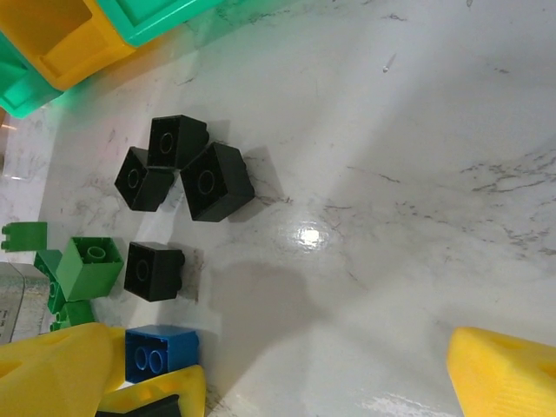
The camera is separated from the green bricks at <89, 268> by 25 cm.
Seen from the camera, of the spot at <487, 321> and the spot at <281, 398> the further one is the spot at <281, 398>.
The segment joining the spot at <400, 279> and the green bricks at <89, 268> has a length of 22 cm.
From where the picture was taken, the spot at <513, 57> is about 12 cm away.
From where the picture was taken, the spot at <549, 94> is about 11 cm away.
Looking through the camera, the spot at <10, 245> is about 36 cm away.
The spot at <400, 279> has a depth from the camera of 14 cm.
